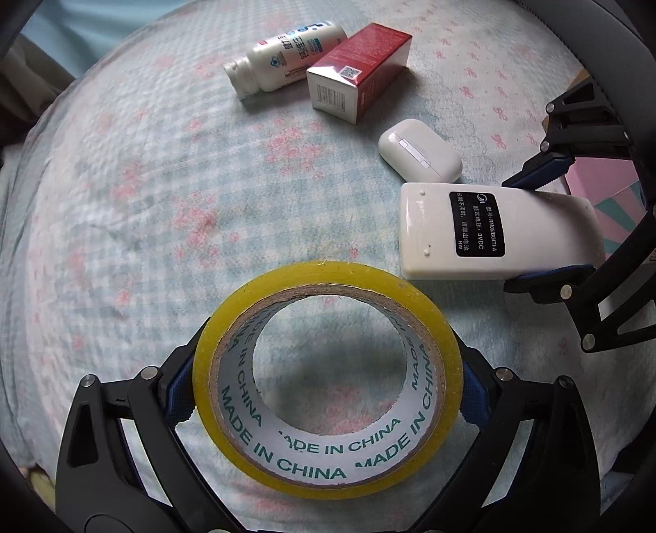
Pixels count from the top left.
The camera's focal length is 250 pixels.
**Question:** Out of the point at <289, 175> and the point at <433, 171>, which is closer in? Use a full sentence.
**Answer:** Of the point at <433, 171> and the point at <289, 175>, the one nearer the lens is the point at <433, 171>.

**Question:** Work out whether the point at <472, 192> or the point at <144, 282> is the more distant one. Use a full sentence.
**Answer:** As for the point at <472, 192> and the point at <144, 282>, the farther away is the point at <144, 282>.

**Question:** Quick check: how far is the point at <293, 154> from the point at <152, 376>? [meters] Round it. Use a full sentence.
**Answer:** Going straight from the point at <293, 154> to the point at <152, 376> covers 0.16 m.

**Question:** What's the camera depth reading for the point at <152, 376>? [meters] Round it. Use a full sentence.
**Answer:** The point at <152, 376> appears at a camera distance of 0.06 m.

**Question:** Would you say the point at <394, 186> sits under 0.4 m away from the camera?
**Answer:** Yes.

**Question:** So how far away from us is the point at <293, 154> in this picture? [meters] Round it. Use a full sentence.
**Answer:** The depth of the point at <293, 154> is 0.17 m.

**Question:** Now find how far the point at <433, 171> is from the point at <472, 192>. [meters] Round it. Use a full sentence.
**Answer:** The straight-line distance between the point at <472, 192> and the point at <433, 171> is 0.03 m.

